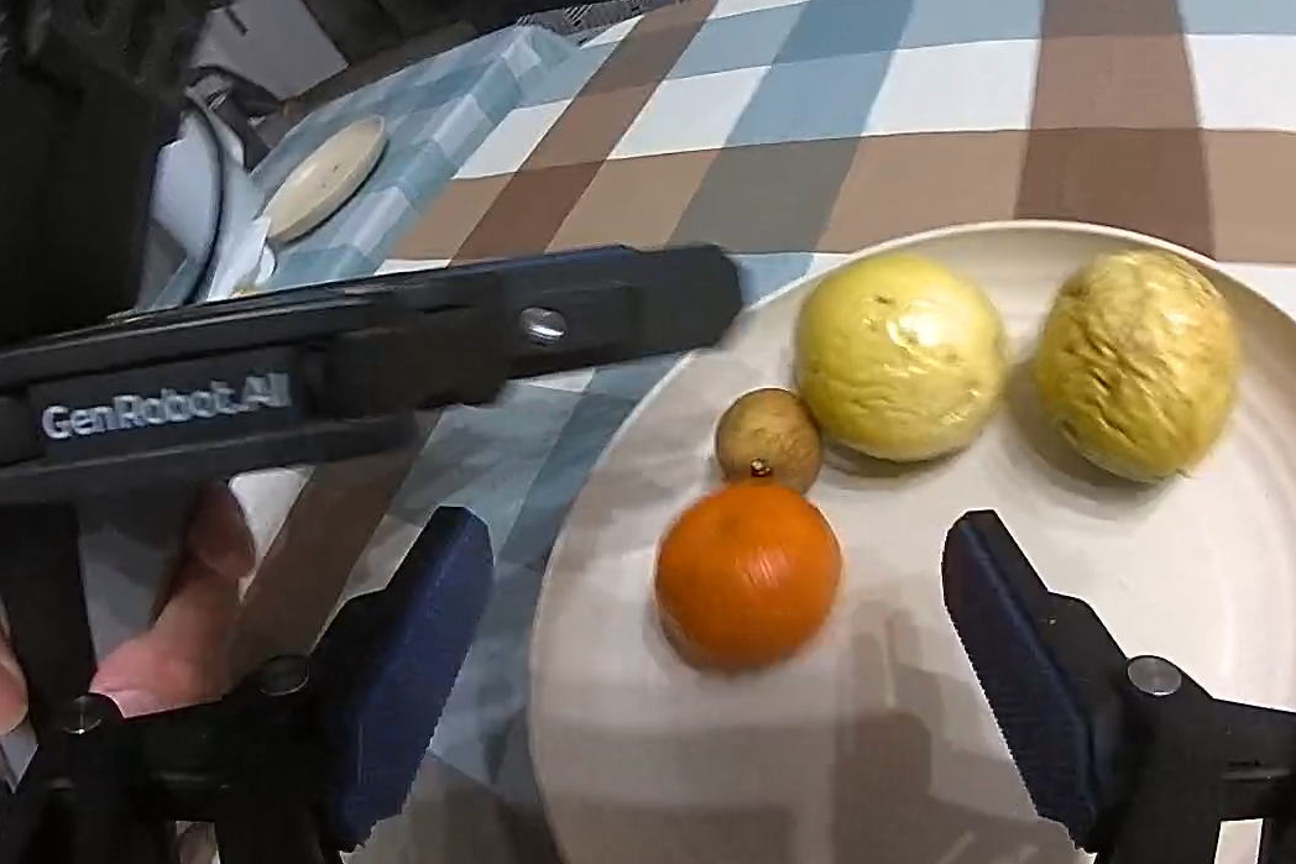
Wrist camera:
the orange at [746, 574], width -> 4.0 cm
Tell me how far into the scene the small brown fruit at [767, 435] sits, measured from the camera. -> 17.8 cm
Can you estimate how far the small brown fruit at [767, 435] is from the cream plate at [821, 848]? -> 9.6 cm
